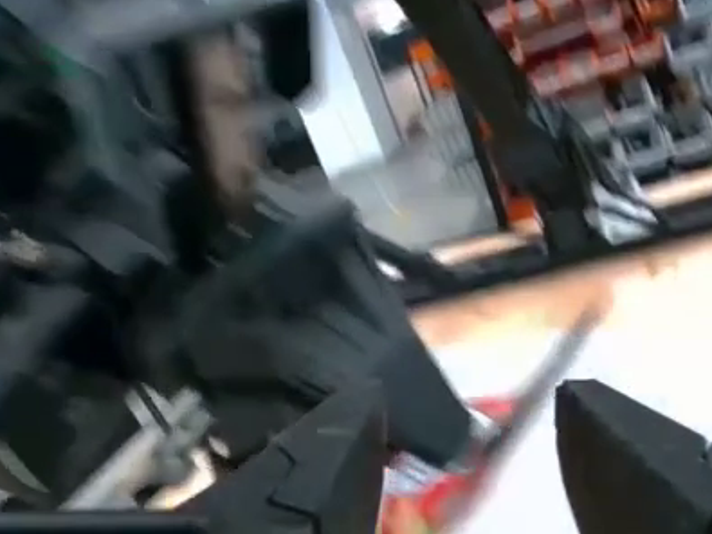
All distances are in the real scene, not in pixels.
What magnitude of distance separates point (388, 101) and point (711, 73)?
2.29 metres

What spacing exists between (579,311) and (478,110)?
7.85 inches

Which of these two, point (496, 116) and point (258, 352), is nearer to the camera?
point (258, 352)

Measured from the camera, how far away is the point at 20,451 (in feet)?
0.47

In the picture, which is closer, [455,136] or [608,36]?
[608,36]

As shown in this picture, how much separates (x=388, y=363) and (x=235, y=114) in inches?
2.83

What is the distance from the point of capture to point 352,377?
0.15 meters

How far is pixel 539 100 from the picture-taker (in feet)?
1.77

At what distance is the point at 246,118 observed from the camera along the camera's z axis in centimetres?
14.4

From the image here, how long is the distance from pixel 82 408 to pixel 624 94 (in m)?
2.09

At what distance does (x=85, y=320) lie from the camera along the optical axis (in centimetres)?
16.0

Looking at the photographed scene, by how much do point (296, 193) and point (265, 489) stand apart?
0.12m

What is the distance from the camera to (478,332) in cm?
53.7

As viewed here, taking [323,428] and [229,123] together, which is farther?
[229,123]

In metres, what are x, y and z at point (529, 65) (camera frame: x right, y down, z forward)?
(0.596, -0.689, 1.976)

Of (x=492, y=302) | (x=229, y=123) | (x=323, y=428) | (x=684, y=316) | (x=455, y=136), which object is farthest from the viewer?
(x=455, y=136)

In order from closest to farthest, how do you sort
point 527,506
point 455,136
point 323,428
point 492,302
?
point 323,428, point 527,506, point 492,302, point 455,136

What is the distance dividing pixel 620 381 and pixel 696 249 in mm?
205

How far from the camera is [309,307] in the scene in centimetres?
16.3

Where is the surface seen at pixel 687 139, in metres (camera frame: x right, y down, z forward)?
(1.124, -0.432, 1.885)

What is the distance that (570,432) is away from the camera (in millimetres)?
92

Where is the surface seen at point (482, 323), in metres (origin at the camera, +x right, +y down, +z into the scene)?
(0.123, 0.055, 0.555)

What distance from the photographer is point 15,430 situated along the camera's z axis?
0.14 metres
